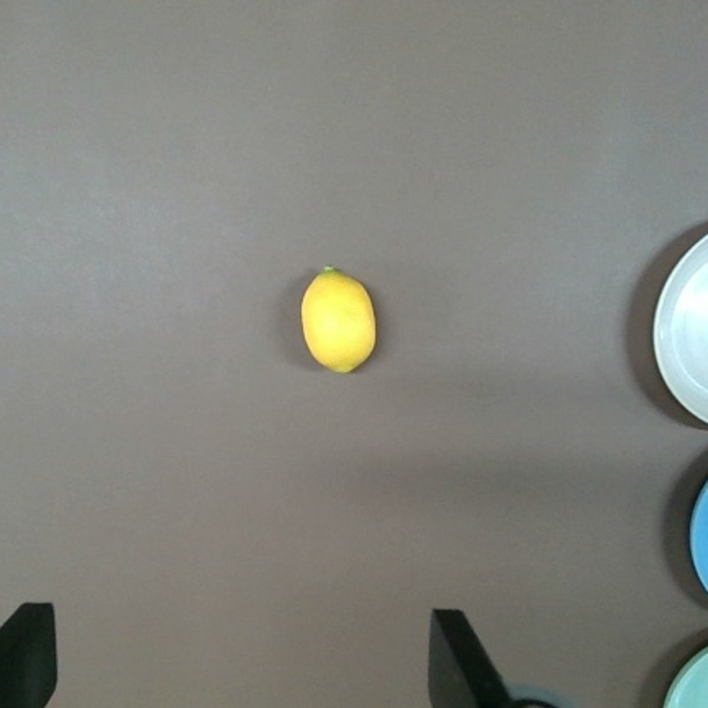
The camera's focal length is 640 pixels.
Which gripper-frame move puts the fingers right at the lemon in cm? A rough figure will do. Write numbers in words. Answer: right six centimetres, up ten centimetres, forward thirty-eight centimetres
